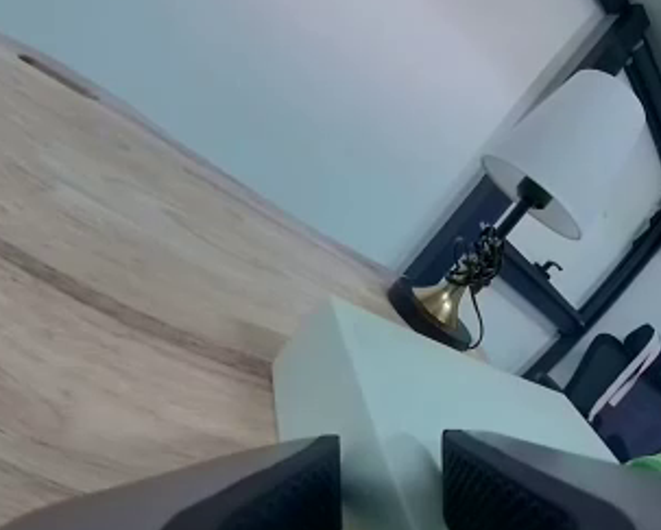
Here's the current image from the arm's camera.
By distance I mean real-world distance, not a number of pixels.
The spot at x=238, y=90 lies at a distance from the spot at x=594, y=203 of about 71.4 cm.
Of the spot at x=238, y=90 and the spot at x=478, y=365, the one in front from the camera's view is the spot at x=478, y=365.
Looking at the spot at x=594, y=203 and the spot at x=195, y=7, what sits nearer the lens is the spot at x=594, y=203.
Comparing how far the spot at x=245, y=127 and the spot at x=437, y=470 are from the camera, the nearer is the spot at x=437, y=470.
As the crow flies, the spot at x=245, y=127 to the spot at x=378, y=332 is 72.1 cm.
